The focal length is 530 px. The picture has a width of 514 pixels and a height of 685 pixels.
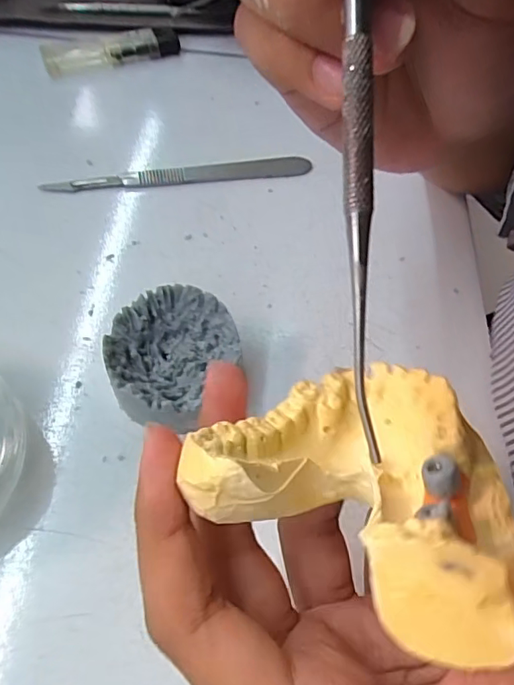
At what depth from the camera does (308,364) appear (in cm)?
22.7

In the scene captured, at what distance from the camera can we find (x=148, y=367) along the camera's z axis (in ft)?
0.680

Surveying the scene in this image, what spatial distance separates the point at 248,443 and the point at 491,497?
2.02 inches

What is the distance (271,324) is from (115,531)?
4.19 inches

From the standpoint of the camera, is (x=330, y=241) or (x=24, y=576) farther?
(x=330, y=241)

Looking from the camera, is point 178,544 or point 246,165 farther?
point 246,165

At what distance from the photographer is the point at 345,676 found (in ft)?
0.384

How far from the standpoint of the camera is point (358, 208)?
88mm

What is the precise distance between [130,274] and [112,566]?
0.125m

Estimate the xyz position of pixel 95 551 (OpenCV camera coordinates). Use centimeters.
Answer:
(-5.6, 7.3, 18.4)

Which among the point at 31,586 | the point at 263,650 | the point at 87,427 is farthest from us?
the point at 87,427

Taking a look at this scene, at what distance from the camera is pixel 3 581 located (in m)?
0.176

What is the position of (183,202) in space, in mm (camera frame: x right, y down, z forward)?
(-38, -72, 270)

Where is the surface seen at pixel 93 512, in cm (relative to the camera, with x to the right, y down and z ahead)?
(-5.9, 6.1, 19.0)

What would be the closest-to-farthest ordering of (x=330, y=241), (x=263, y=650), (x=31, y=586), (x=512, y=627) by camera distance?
(x=512, y=627), (x=263, y=650), (x=31, y=586), (x=330, y=241)

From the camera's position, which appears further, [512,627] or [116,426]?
[116,426]

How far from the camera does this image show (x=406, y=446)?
12.4 centimetres

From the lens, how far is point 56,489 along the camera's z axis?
19.2 cm

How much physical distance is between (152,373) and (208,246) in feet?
0.259

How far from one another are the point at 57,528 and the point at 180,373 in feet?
0.232

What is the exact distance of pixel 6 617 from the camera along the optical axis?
0.562ft

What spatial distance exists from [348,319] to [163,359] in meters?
0.086

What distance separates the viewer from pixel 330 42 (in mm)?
100
